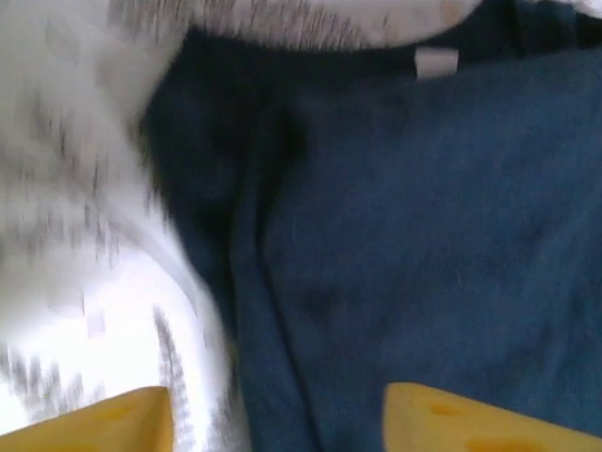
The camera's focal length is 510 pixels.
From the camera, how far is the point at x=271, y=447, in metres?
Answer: 0.137
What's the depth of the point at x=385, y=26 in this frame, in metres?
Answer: 0.178
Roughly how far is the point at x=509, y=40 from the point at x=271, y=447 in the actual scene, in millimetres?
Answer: 190
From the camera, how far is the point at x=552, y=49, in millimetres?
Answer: 228
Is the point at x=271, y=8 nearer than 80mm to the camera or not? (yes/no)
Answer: no
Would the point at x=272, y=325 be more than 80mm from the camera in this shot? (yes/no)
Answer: yes
